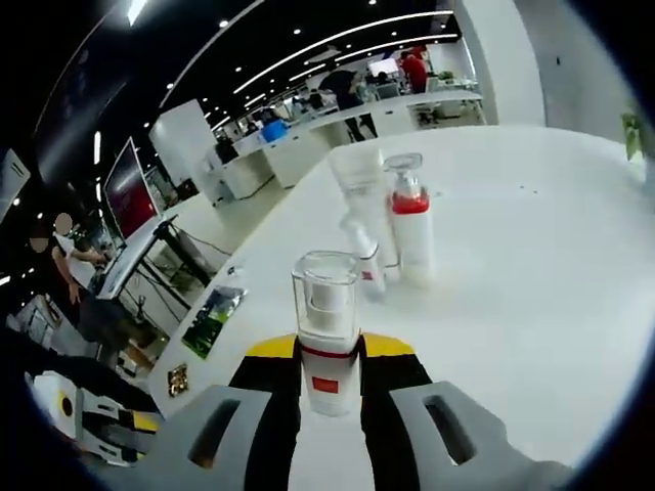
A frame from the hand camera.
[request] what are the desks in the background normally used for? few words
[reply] working at
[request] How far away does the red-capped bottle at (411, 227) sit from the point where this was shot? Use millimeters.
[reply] 202 mm
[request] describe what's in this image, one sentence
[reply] A fisheye view from a gripper over a white table with several white bottles and small packets on it, in a busy open-plan office with people and desks in the background.
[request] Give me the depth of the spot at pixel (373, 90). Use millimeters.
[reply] 3284 mm
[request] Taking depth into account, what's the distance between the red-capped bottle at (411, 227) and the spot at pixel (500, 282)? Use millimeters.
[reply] 156 mm
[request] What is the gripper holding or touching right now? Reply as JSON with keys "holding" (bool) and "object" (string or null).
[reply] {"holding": true, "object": "white bottle with a clear cap and a red label"}
